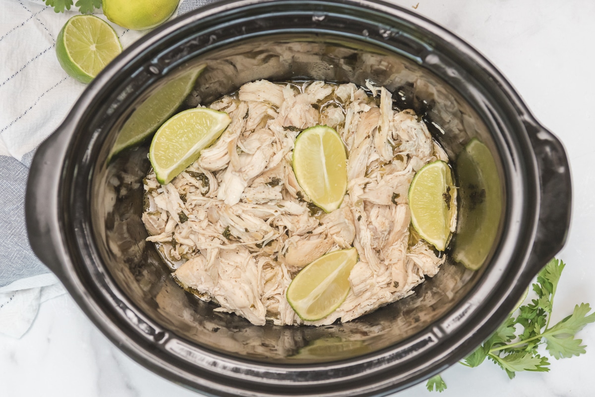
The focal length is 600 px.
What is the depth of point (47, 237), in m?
0.399
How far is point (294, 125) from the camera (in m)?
0.490
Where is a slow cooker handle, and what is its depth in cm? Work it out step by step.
Pixel: (46, 200)
Opposite edges: (45, 264), (60, 125)
Apparent span = √((60 − 45)² + (264 − 125)²) = 140 px
Real span ≈ 9.4 cm
Depth = focal length × real span / apparent span = 600 × 9.4 / 140 = 40.3 cm
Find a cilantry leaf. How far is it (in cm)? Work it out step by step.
Pixel: (521, 363)
Opposite edges: (490, 358), (549, 364)
Apparent span = √((549 − 490)² + (364 − 358)²) = 59 px
Real span ≈ 4.9 cm
Depth = focal length × real span / apparent span = 600 × 4.9 / 59 = 49.8 cm
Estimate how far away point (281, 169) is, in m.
0.488
